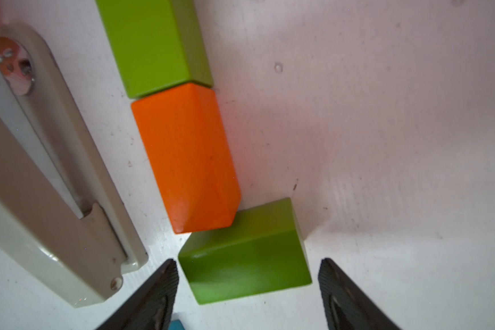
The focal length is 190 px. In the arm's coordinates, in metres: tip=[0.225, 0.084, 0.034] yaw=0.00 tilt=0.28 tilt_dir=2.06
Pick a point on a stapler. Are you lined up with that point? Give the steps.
Stapler: pixel (46, 182)
Where the gripper would land: (252, 269)
Offset right in the image ≈ -0.103 m
Offset up in the image ≈ 0.039 m
Image right, in the arm's axes = (cos(yaw), sin(yaw)) = (cos(0.00), sin(0.00)) = (1.000, 0.000)
Image up, in the arm's axes = (-sin(yaw), cos(yaw)) = (0.000, 1.000)
Move = offset right · image right + offset up · image up = -0.103 · (1.000, 0.000) + 0.039 · (0.000, 1.000) = (-0.103, 0.039) m
Goal = tip + move = (0.225, 0.084) + (-0.103, 0.039) = (0.122, 0.123) m
Length of the move = √((-0.103)² + 0.039²) = 0.110 m
Lined up (within 0.02 m)? 0.110 ≥ 0.02, so no
